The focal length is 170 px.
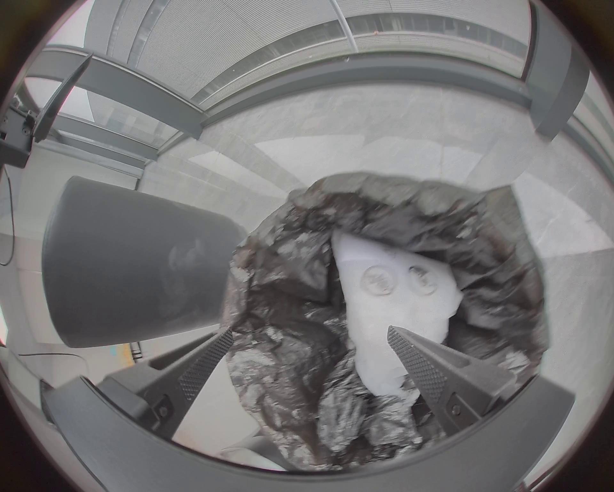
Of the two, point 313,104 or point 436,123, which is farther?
point 313,104

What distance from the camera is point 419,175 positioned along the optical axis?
244mm

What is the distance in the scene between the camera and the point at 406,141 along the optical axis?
25.4 centimetres

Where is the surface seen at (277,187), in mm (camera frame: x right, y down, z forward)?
(-72, -148, 397)

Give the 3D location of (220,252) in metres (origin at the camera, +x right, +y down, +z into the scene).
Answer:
(-0.180, 0.013, 0.322)

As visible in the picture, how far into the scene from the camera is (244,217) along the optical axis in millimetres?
446

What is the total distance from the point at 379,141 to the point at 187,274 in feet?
1.465

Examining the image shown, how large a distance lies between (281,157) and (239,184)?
16.7cm

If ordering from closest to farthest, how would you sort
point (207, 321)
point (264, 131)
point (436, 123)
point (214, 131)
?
point (436, 123) → point (207, 321) → point (264, 131) → point (214, 131)

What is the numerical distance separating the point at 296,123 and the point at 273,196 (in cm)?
21.5

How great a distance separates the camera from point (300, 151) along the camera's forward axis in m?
0.371

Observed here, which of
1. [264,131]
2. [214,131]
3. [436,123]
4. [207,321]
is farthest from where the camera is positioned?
[214,131]

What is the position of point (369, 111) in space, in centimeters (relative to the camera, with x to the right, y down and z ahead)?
(14.1, -29.8, 29.0)

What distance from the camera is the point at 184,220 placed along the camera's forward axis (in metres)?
0.275

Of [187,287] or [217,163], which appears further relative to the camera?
[217,163]

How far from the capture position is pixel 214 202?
1.751 ft

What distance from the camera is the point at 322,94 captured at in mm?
354

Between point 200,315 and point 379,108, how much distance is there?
0.593 m

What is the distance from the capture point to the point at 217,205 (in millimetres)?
523

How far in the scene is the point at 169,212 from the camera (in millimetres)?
252

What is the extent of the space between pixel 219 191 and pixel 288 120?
0.328 m

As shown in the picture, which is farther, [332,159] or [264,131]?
[264,131]

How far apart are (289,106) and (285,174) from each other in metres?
0.246
